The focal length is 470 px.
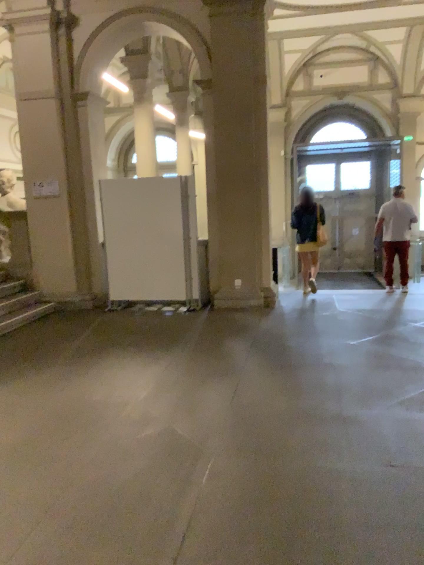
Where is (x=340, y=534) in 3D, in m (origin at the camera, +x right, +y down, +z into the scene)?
(0.58, 1.15, 2.13)

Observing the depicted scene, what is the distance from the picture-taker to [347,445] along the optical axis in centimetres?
288

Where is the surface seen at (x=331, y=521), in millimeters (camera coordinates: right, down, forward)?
(558, 1132, 2221)

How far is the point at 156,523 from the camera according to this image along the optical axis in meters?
2.26

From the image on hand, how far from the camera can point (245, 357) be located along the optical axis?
15.2 ft

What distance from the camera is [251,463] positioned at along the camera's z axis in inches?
108

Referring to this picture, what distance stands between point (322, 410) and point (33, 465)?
76.8 inches

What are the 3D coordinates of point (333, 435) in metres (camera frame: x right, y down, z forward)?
(0.77, 0.99, 3.02)

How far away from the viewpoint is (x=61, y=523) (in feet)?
7.49

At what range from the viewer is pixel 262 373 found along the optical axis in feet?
13.8

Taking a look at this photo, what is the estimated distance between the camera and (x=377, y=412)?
10.8 ft

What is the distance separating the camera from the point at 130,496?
2.47 m

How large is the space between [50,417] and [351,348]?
9.46ft

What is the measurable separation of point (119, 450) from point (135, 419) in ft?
1.41

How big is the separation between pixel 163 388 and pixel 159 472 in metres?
1.26

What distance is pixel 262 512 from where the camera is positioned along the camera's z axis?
2303 millimetres
